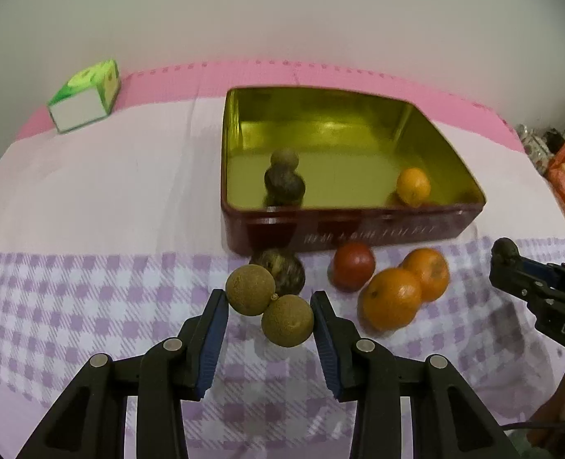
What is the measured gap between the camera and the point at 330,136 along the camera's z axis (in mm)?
280

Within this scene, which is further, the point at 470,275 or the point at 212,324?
the point at 470,275

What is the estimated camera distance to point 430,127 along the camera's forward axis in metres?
0.25

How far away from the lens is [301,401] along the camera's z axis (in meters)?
0.13

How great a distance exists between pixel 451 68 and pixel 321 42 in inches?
12.91

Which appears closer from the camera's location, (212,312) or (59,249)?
(212,312)

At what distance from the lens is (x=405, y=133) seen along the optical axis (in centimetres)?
29.9

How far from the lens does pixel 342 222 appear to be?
0.16m

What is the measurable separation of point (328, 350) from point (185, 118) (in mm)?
306

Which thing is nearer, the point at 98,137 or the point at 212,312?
the point at 212,312

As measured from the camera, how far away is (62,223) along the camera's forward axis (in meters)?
0.18

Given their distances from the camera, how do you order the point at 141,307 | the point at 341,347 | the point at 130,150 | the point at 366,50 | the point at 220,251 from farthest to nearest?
1. the point at 366,50
2. the point at 130,150
3. the point at 220,251
4. the point at 141,307
5. the point at 341,347

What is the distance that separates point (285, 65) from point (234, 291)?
446mm

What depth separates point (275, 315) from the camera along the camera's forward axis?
0.340 feet

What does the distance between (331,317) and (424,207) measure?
123 millimetres

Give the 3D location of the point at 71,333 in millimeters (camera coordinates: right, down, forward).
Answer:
(-159, 80, 130)

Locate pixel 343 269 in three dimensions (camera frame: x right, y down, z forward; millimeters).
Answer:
(41, 27, 165)

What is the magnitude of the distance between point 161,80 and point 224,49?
0.13 metres

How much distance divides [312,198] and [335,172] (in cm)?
4.6

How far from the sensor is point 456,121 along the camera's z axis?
1.253 ft

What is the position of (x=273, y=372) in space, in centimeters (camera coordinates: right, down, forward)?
(-0.5, 9.0, 14.1)

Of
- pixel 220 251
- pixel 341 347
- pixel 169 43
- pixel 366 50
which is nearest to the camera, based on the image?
pixel 341 347

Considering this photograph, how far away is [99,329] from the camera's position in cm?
13.8
